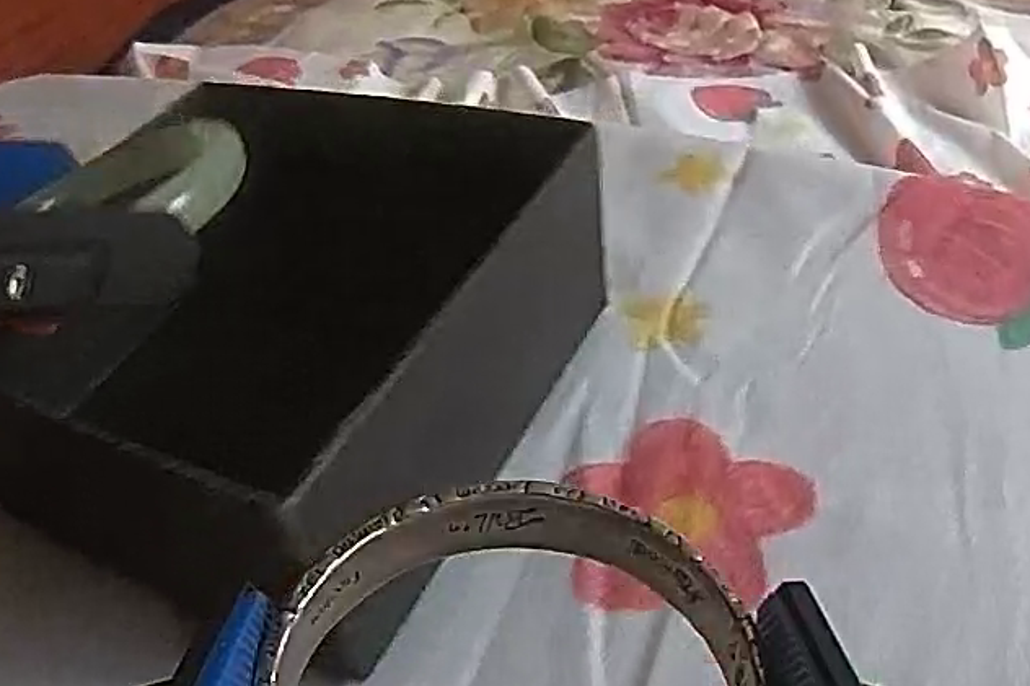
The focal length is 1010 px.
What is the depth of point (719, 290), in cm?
27.0
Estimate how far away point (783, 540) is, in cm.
20.6
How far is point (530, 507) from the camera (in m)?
0.126
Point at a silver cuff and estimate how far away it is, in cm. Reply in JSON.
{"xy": [497, 517], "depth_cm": 12.7}
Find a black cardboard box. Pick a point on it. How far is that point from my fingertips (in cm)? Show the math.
Where the fingertips would meet: at (522, 631), depth ≈ 12.9 cm
Black cardboard box: at (398, 289), depth ≈ 27.5 cm
Forward = object depth - fingertip depth = 27.5 - 12.9 = 14.6 cm
Right of the fingertips ≈ -3.3 cm
Down from the fingertips ≈ -5.4 cm
Straight-line distance = √(forward² + right² + down²) = √(14.6² + (-3.3)² + (-5.4)²) = 15.9 cm
